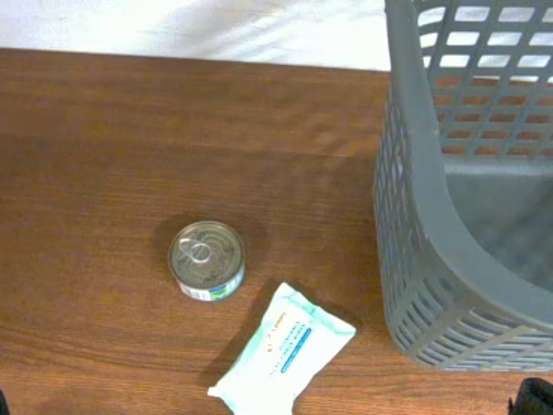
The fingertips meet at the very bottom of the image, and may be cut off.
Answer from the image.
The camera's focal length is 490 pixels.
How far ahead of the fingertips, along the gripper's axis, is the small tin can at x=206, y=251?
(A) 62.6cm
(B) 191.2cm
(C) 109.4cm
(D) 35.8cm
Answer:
(D) 35.8cm
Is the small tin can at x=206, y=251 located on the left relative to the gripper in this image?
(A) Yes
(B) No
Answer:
(A) Yes
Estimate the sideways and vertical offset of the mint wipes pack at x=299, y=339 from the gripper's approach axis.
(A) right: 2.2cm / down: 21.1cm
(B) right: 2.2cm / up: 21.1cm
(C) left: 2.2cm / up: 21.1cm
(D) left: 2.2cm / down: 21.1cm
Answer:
(A) right: 2.2cm / down: 21.1cm
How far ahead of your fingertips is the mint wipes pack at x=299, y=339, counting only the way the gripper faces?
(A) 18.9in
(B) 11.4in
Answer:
(B) 11.4in
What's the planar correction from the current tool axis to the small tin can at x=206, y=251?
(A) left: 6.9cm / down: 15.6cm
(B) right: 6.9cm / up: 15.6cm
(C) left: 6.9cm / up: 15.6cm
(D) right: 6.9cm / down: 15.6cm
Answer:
(A) left: 6.9cm / down: 15.6cm
